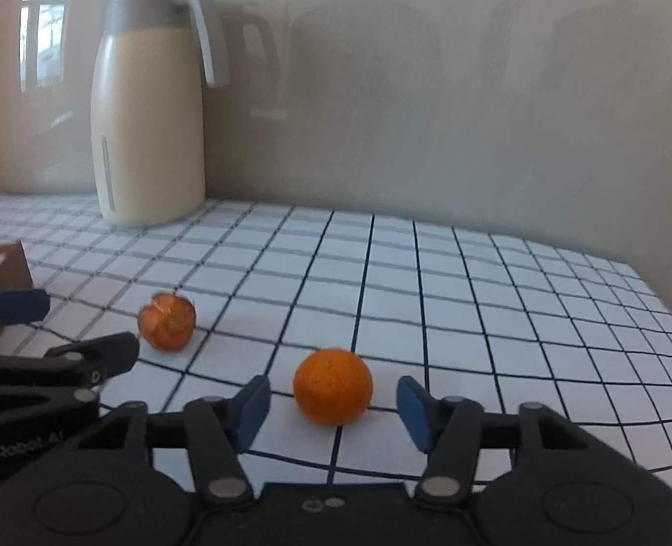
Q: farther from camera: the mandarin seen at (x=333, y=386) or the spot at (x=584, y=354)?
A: The more distant is the spot at (x=584, y=354).
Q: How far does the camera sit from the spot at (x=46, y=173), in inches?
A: I'd say 18.2 inches.
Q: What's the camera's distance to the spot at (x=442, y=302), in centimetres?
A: Approximately 27.9 centimetres.
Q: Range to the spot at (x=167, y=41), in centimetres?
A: Roughly 27.7 centimetres.
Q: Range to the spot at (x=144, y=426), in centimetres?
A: Its depth is about 7.1 centimetres.
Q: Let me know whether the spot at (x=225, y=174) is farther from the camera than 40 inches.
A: no
